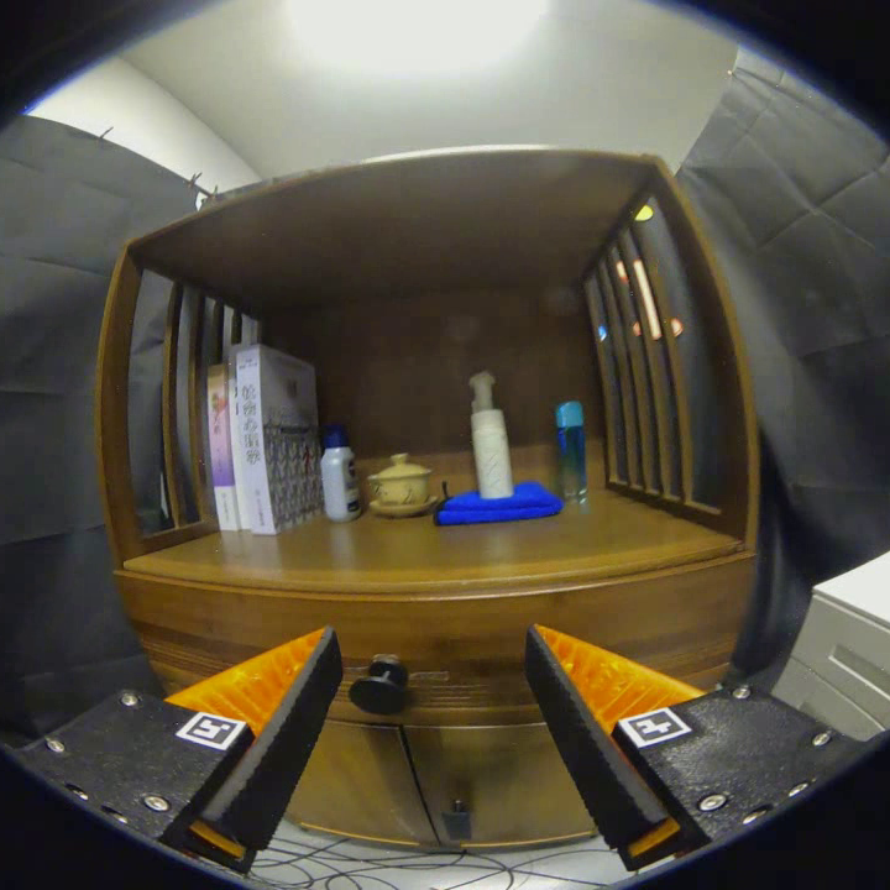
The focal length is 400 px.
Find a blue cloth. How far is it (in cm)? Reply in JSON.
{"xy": [533, 502], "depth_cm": 43.1}
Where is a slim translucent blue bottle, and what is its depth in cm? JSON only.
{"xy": [571, 415], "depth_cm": 48.7}
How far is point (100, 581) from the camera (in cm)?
65.0
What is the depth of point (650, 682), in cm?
8.6
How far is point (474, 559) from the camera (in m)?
0.305
